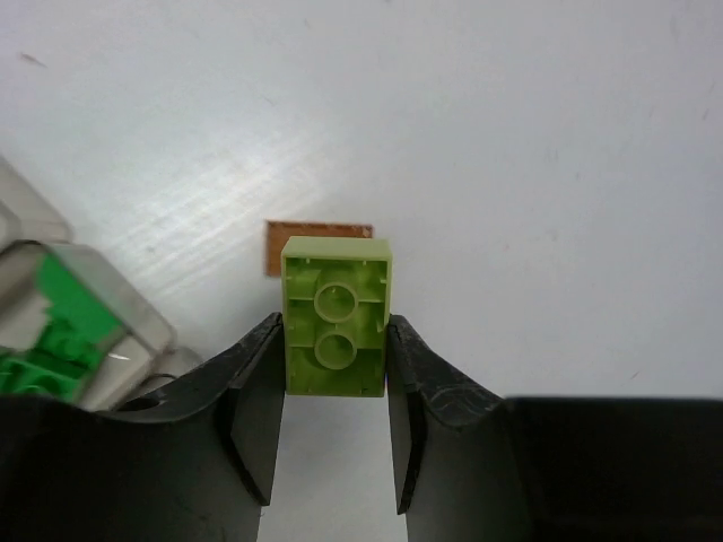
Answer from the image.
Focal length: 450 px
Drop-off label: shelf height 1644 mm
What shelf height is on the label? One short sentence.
The shelf height is 1644 mm.
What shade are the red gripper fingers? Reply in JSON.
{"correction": "The gripper fingers are not red", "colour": "black"}
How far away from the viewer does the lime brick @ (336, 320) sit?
12.8 centimeters
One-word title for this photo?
Grasp
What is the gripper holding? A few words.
A lime green toy brick
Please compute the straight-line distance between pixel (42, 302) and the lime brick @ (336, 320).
18.3 centimeters
